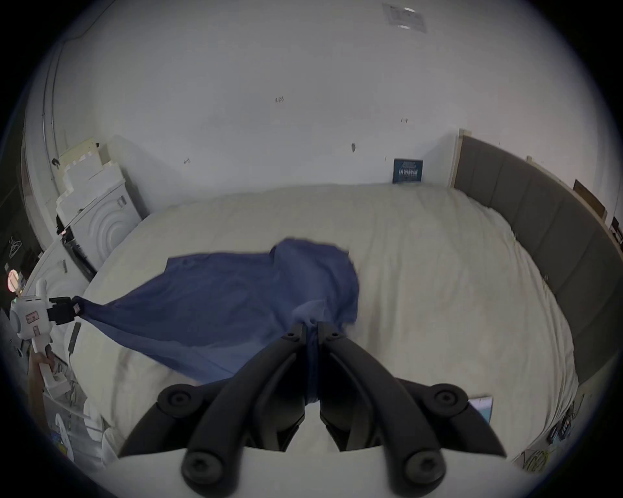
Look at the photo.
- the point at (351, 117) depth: 733mm
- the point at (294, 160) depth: 888mm
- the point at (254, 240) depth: 570mm
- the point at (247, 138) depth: 816mm
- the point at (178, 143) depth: 803mm
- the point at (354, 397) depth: 54mm
